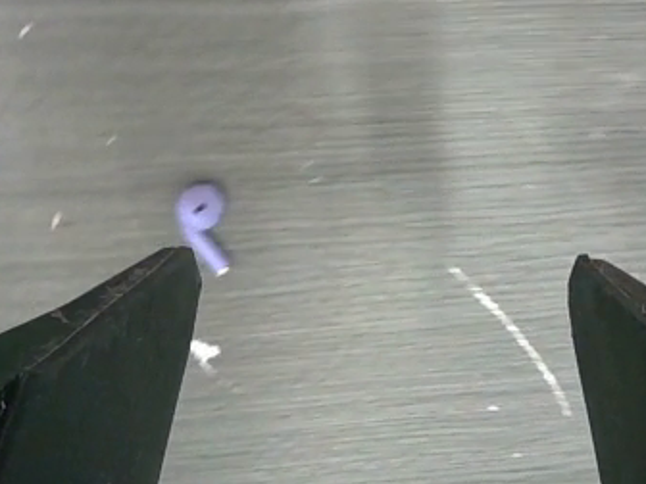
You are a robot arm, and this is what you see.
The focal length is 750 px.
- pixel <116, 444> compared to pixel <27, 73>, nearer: pixel <116, 444>
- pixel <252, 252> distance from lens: 27.6 centimeters
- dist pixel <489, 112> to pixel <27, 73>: 16.0 centimeters
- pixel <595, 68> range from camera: 26.4 centimeters
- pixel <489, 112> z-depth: 26.6 centimeters
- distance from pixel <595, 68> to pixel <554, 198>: 5.0 centimeters
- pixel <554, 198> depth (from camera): 27.5 centimeters
